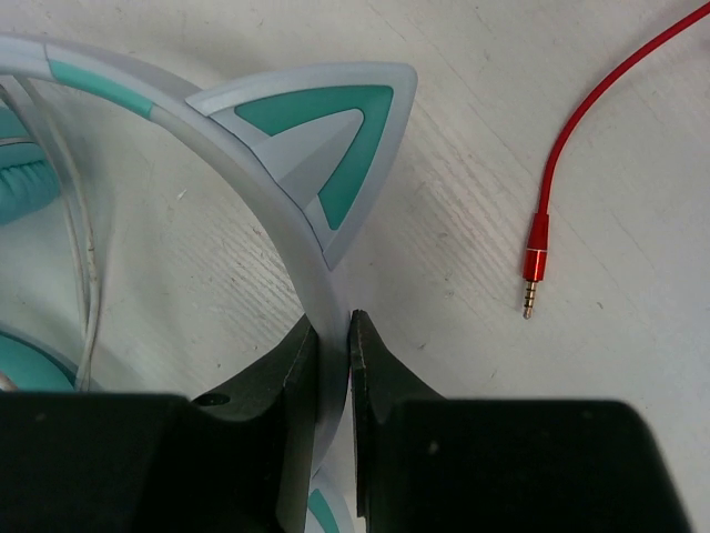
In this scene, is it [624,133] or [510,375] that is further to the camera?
[510,375]

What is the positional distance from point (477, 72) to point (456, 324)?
3.54 inches

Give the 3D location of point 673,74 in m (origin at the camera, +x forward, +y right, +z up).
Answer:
(0.143, 0.106, 0.066)

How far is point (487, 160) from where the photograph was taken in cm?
15.2

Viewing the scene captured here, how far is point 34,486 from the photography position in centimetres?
3.0

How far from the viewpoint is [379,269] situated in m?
0.163

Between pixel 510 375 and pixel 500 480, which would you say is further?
pixel 510 375

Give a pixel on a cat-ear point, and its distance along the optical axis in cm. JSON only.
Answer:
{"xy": [322, 133], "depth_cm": 10.2}

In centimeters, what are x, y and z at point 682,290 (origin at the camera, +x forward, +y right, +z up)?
(15.9, 12.2, -0.6)

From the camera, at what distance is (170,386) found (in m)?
0.178

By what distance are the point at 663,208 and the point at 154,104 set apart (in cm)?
16.6

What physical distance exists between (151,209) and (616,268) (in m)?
0.174

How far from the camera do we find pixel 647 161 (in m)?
0.150

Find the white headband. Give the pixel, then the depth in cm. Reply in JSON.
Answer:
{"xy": [291, 228], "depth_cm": 10.9}

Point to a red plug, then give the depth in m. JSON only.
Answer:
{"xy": [533, 267], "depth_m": 0.155}

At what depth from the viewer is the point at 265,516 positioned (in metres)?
0.069

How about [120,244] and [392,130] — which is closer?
[392,130]

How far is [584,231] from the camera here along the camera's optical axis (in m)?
0.156

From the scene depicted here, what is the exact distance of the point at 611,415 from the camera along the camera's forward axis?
34 millimetres

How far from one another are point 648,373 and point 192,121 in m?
0.182
